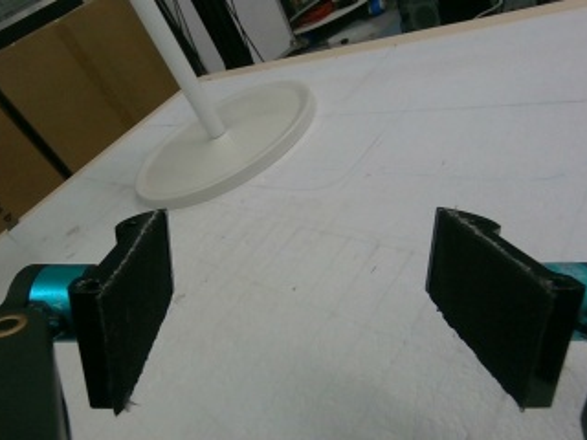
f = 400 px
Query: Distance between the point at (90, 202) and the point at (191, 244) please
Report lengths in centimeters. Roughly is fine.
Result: 24
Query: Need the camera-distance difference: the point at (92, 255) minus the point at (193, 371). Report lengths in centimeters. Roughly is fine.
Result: 15
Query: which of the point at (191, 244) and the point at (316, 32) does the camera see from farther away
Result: point at (316, 32)
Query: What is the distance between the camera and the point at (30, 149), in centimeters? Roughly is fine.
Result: 166
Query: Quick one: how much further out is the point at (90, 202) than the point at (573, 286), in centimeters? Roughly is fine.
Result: 40
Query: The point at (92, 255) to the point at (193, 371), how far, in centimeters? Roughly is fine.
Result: 21
